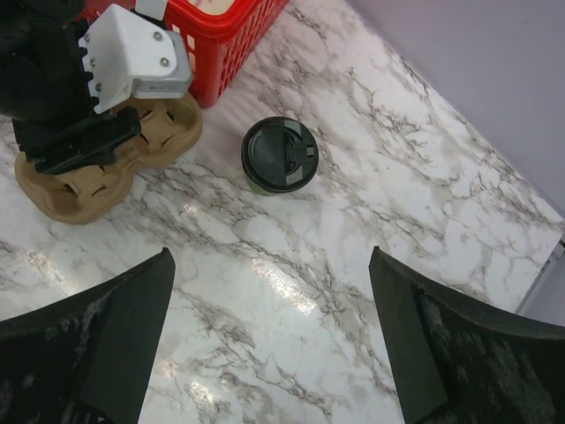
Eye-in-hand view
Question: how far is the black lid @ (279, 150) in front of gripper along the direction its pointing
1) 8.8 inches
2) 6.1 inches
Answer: 1

